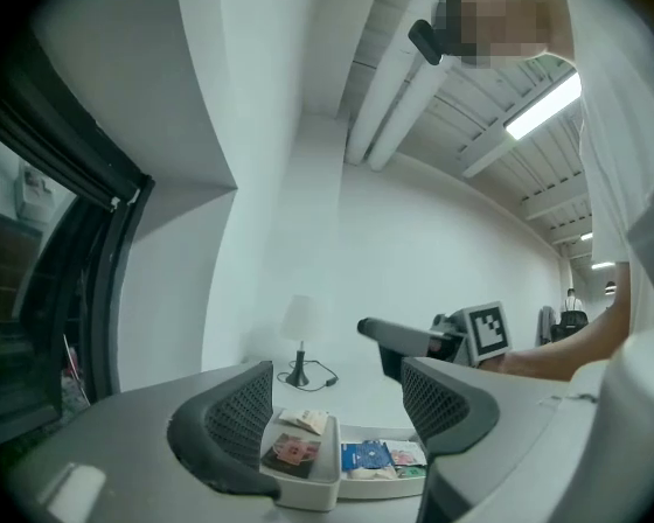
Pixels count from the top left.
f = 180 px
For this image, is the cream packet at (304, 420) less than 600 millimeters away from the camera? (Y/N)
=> Y
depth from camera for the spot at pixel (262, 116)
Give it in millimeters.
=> 437 millimeters
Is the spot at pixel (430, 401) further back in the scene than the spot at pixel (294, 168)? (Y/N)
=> N
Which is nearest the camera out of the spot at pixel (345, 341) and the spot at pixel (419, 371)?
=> the spot at pixel (419, 371)
